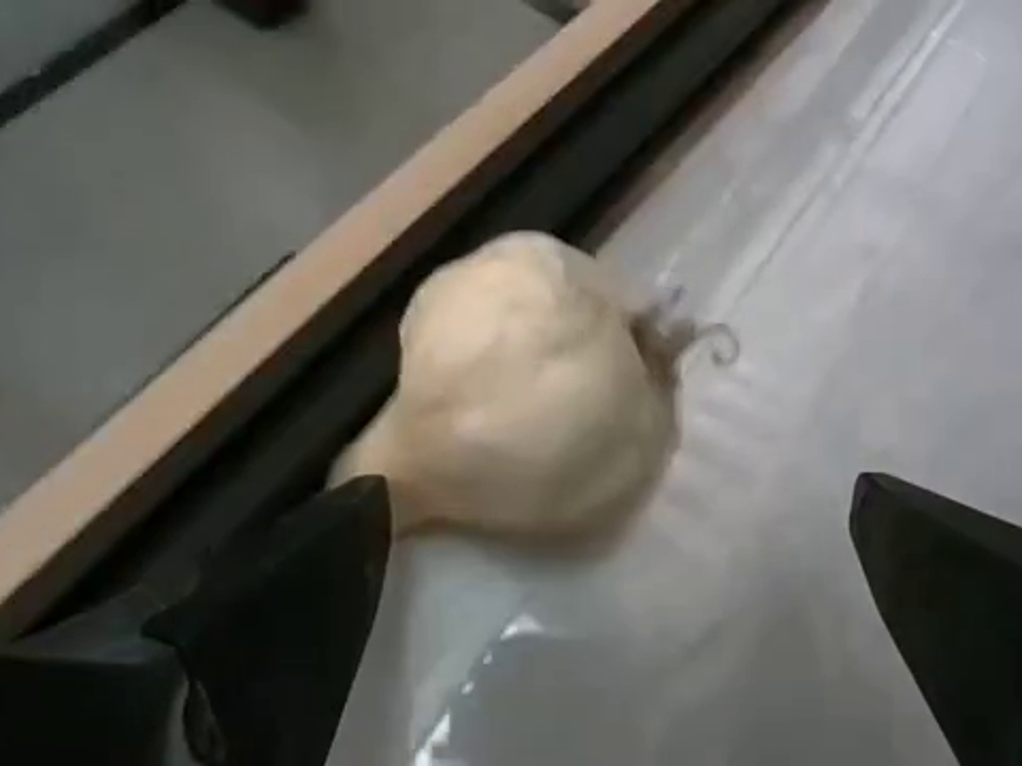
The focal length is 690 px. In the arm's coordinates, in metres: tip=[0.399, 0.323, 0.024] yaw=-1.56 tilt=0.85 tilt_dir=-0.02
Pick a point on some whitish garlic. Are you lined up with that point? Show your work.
Whitish garlic: pixel (518, 394)
Spot straight below the gripper: (621, 510)
Offset right in the image ≈ -0.016 m
Offset up in the image ≈ 0.006 m
Image right, in the arm's axes = (cos(yaw), sin(yaw)) = (cos(-1.56), sin(-1.56)) = (0.011, -1.000)
Image up, in the arm's axes = (-sin(yaw), cos(yaw)) = (1.000, 0.011)
Move = offset right × image right + offset up × image up = -0.016 × (0.011, -1.000) + 0.006 × (1.000, 0.011) = (0.006, 0.016) m
Goal = tip + move = (0.399, 0.323) + (0.006, 0.016) = (0.405, 0.339) m
Distance to move = √(0.006² + 0.016²) = 0.017 m
Lined up (within 0.02 m)? 0.017 < 0.02, so yes
